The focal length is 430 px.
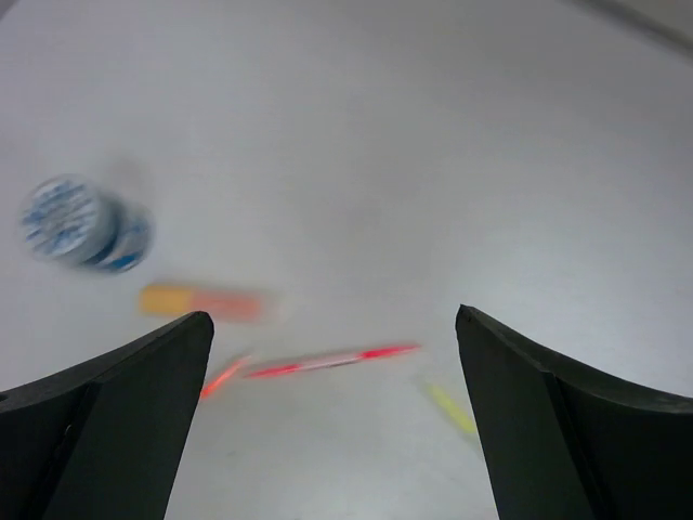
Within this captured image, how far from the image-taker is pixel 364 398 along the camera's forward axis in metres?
0.332

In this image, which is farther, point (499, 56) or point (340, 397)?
point (499, 56)

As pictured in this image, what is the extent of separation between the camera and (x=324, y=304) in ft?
1.142

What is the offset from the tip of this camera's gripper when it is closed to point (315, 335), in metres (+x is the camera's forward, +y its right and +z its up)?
(0.195, -0.021, -0.039)

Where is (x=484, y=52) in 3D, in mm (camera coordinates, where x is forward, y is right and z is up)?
(376, 120, 186)

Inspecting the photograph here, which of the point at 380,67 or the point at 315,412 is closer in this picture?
the point at 315,412

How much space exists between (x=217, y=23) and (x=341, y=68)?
13.4 centimetres

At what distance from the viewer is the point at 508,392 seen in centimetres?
10.2

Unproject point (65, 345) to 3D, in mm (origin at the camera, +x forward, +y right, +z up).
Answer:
(364, -244, -70)

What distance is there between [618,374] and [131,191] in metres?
0.430

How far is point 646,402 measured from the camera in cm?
6.7

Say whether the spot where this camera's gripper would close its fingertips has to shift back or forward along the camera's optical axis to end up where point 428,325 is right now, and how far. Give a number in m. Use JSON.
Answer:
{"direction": "forward", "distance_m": 0.188}

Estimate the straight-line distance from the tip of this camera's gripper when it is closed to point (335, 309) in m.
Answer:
0.198

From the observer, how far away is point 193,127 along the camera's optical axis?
0.390 m

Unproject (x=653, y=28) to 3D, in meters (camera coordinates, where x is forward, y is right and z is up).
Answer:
(0.369, 0.265, 0.204)

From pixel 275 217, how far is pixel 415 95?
0.531 feet

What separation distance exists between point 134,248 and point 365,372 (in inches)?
8.40

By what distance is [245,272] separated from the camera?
1.180ft

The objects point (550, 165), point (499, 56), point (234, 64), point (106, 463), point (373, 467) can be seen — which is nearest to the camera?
point (106, 463)

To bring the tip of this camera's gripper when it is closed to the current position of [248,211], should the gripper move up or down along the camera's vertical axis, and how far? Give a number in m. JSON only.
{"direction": "up", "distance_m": 0.063}

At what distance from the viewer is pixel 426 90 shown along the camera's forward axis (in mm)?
374

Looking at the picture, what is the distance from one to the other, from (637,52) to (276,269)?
35.9 centimetres

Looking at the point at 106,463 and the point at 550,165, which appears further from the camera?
the point at 550,165

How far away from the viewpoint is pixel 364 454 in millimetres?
324

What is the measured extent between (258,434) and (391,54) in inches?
13.57

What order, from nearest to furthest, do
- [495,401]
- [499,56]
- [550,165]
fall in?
[495,401], [550,165], [499,56]

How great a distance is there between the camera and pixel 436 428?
12.70 inches
